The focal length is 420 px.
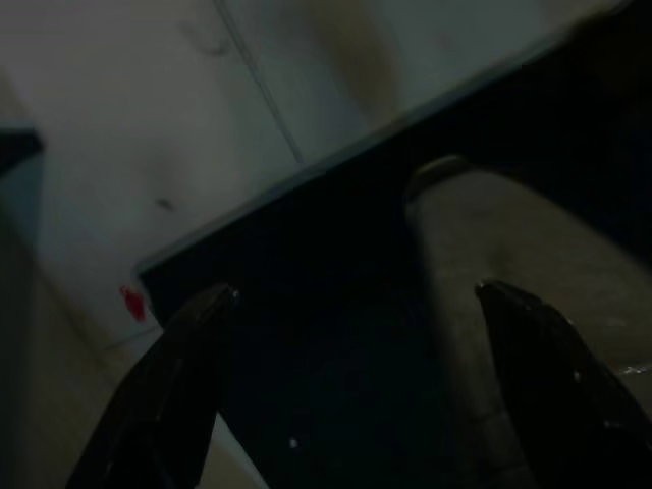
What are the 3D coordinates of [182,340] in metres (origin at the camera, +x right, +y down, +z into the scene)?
(-0.028, 0.019, 0.080)

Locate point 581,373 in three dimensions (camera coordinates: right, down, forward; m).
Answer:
(0.043, 0.022, 0.070)

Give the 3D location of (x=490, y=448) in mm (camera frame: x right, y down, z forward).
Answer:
(38, 48, 97)

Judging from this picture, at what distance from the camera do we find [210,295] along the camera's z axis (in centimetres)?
9.7

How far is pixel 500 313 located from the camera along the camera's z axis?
9.7 centimetres

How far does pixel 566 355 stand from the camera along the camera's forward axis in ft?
0.24

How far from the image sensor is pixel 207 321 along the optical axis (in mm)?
88

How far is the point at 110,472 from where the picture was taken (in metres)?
0.06

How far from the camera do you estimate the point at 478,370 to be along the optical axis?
114 millimetres

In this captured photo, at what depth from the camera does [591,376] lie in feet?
0.23

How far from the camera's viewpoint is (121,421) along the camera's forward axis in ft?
0.21

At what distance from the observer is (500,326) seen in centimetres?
9.7
